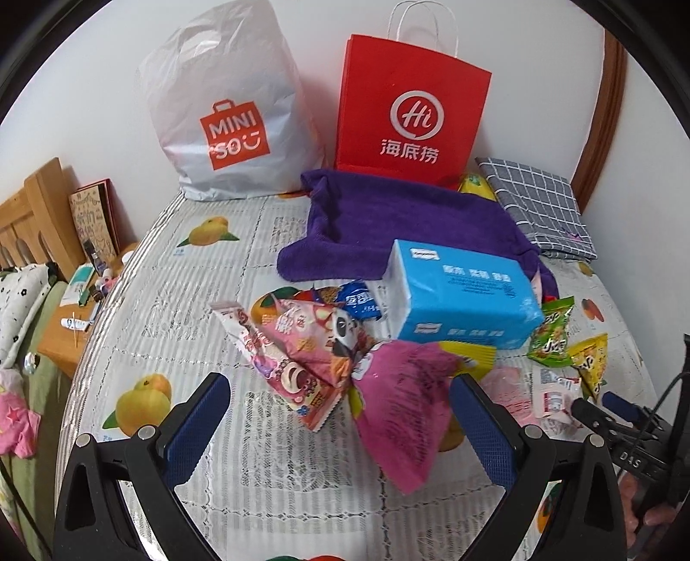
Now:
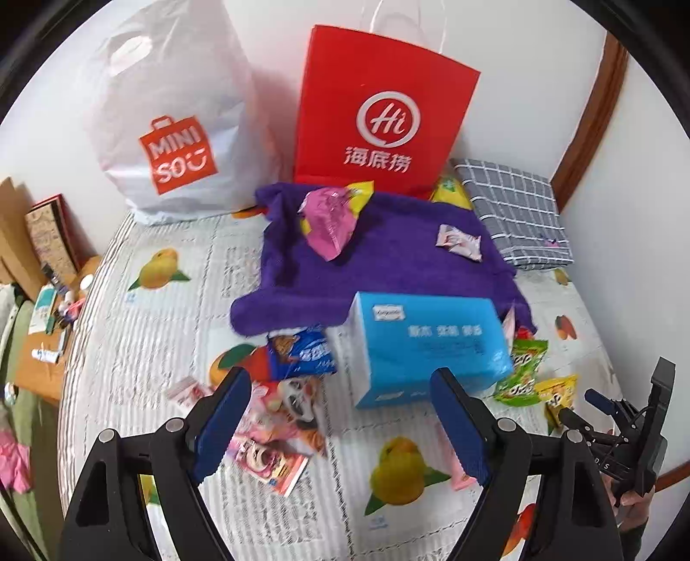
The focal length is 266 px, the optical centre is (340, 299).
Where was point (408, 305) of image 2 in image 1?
[441, 252]
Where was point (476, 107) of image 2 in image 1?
[494, 110]
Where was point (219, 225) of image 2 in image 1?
[267, 202]
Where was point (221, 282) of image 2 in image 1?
[269, 240]
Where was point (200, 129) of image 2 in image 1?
[257, 113]
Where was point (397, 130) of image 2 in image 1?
[425, 125]
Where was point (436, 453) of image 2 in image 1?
hidden
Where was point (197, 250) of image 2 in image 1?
[246, 218]
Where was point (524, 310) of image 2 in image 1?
[550, 281]
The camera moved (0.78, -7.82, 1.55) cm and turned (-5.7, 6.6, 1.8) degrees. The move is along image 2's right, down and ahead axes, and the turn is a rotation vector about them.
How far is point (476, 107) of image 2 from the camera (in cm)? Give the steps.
In image 1: (494, 110)
Lens distortion: too large to triangulate
Depth by eye ≈ 35.4 cm
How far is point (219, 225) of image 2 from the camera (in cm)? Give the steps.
In image 1: (267, 202)
Lens distortion: too large to triangulate
Depth by eye ≈ 32.9 cm
